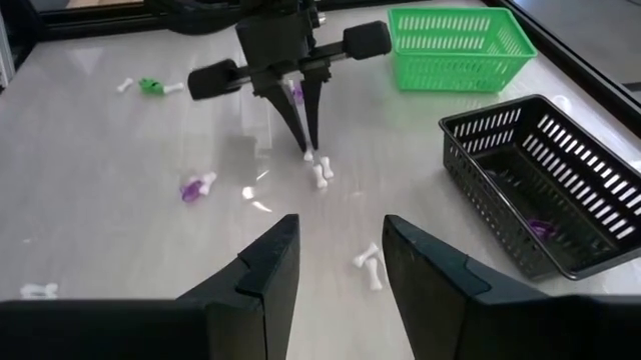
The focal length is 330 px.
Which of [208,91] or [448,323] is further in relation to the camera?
[208,91]

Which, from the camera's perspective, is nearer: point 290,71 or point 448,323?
point 448,323

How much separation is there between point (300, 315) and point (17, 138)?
378 millimetres

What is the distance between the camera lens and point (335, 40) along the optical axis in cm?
47.8

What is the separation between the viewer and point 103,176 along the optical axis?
1.060 feet

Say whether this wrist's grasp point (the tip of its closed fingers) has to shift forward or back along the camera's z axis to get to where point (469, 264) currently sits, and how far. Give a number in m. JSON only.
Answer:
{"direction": "back", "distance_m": 0.037}

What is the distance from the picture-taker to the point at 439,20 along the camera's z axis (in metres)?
0.419

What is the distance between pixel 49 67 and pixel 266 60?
39.2 cm

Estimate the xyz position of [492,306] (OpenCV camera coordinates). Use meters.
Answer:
(0.030, 0.022, 0.055)

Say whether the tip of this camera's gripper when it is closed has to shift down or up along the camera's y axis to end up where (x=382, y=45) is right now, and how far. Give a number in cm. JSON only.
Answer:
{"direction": "up", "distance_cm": 13.1}

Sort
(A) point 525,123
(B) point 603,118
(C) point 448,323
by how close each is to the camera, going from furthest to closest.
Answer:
(B) point 603,118
(A) point 525,123
(C) point 448,323

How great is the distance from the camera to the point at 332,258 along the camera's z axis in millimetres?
263

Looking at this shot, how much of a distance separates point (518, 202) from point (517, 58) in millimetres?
163

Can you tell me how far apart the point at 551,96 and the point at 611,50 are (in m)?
2.227

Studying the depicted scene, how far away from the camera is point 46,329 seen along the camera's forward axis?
0.110 ft

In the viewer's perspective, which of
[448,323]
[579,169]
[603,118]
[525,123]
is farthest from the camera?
[603,118]

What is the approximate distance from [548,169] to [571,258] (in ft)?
0.288

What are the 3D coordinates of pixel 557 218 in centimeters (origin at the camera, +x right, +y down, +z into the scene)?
(20.6, 3.5, 27.7)

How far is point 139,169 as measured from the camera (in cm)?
32.8

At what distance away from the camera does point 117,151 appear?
1.132 feet

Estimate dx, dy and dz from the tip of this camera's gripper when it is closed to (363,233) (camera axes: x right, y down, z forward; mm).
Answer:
(27, 29, 167)

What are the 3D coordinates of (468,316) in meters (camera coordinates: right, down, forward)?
(0.028, 0.026, 0.061)

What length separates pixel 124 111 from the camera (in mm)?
388

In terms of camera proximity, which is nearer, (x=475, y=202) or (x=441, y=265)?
(x=441, y=265)

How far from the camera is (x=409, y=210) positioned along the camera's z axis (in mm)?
290

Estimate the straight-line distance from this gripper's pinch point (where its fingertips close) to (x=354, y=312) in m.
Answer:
0.150

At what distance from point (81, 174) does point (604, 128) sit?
555 millimetres
